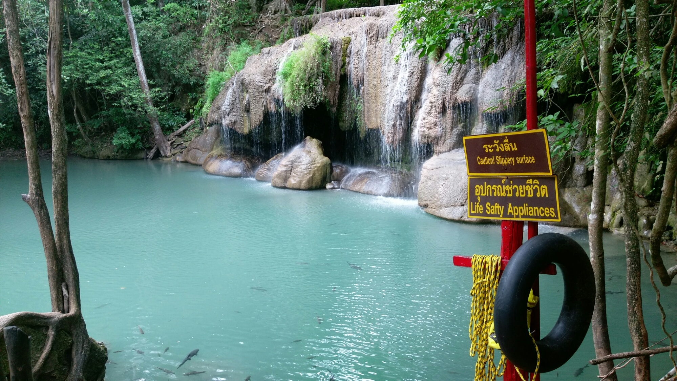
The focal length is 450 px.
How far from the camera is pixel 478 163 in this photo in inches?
90.8

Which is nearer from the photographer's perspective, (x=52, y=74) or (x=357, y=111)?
(x=52, y=74)

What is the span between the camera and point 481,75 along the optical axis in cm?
900

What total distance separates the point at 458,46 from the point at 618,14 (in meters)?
1.99

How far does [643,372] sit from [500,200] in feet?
3.59

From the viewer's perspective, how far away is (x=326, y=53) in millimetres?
11875

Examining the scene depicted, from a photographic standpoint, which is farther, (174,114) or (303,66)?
(174,114)

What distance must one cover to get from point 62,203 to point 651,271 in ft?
11.9

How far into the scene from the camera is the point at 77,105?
58.2ft

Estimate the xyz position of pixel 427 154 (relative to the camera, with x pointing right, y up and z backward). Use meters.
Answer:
(2.01, 0.82, -10.14)

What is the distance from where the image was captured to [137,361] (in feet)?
11.8

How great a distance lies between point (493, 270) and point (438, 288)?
2970 mm

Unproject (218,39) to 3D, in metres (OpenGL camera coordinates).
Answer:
(-4.91, 6.19, -18.27)

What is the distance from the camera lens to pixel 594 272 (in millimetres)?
2430

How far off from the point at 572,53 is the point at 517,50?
4.56 meters

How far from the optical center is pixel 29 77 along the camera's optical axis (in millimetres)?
16562

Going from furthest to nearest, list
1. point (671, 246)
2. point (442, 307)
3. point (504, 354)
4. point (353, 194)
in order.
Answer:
1. point (353, 194)
2. point (671, 246)
3. point (442, 307)
4. point (504, 354)

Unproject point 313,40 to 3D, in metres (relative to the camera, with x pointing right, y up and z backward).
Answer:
(-0.66, 4.00, -11.89)

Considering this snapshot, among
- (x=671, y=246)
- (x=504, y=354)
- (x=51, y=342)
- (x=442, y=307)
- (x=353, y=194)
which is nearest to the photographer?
(x=504, y=354)

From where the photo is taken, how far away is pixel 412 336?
13.0ft

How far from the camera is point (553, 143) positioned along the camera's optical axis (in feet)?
12.7

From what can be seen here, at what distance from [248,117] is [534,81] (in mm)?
12242
